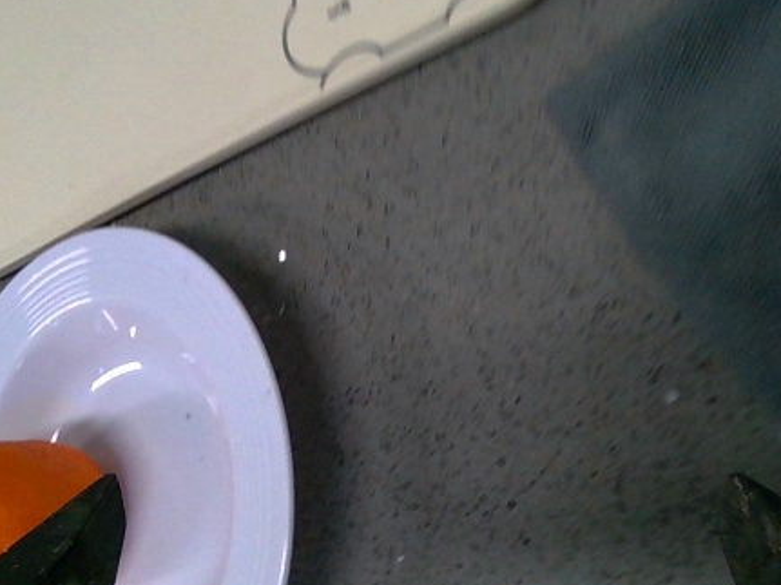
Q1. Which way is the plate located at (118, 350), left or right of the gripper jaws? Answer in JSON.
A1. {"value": "left"}

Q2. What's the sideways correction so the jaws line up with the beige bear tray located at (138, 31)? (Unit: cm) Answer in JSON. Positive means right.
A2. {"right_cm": -11.5}

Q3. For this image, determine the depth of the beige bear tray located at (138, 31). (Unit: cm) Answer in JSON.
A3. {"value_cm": 36.4}

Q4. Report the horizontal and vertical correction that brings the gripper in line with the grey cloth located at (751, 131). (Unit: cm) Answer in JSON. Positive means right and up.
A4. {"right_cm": 10.0, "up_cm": 2.0}

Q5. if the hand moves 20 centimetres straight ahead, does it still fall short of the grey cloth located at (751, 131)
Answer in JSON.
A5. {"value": false}

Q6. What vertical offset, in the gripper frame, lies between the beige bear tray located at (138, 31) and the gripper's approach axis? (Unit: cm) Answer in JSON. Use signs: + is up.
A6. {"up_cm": 1.9}

